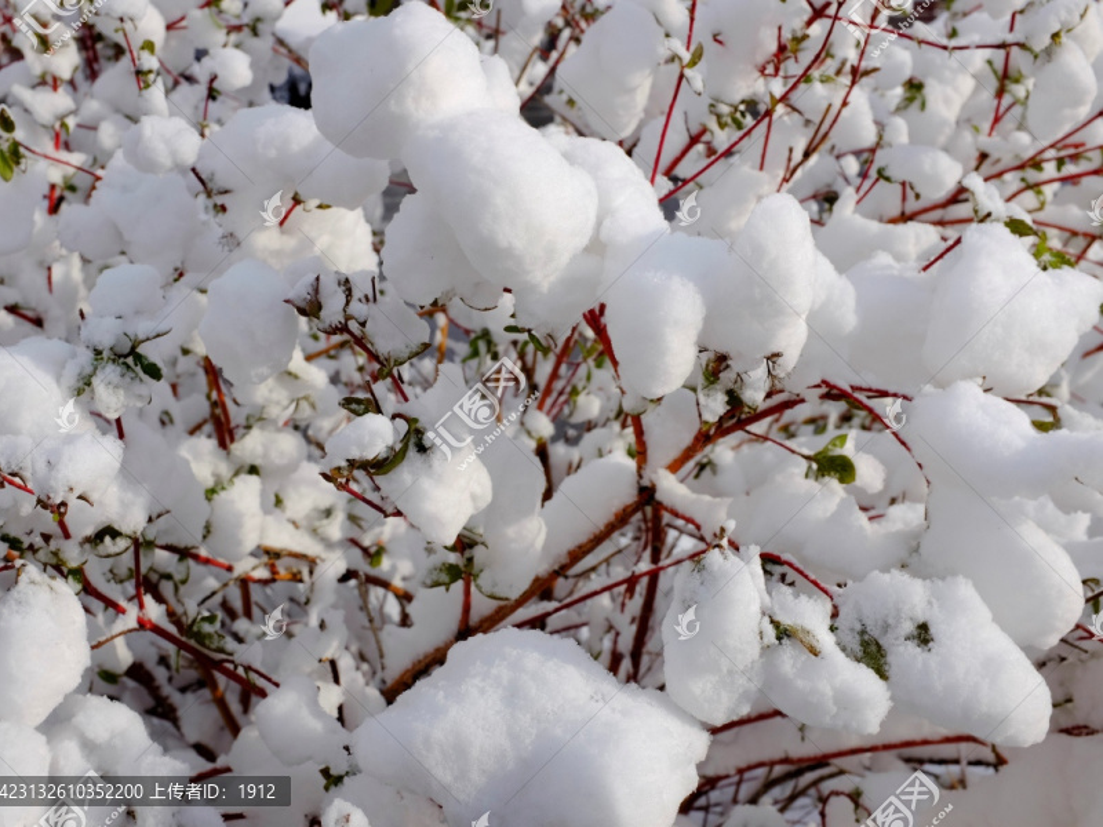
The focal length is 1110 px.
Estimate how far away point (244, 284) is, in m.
0.744
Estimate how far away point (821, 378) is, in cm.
73.3
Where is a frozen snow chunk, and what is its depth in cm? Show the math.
Position in the image: (945, 655)
Edge pixels: (848, 586), (1044, 729)
Size in the image = sqrt((1044 - 848)^2 + (729 - 586)^2) = 243 px
True size ≈ 14.0 cm
Depth = focal length * true size / size in the image = 1110 * 14.0 / 243 = 64.0 cm
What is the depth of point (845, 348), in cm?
75.4
